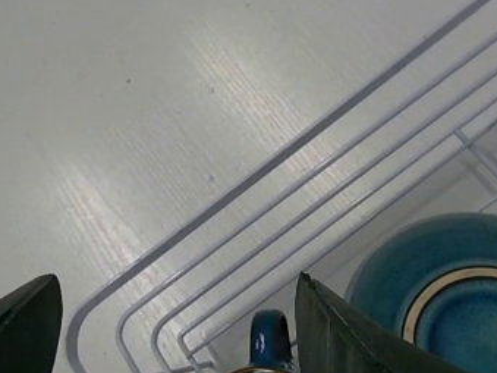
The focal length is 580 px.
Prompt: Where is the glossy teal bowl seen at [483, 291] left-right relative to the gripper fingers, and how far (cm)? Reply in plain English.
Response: 11.7 cm right to line up with the glossy teal bowl.

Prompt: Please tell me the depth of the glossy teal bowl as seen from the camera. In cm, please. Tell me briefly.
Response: Roughly 22.3 cm.

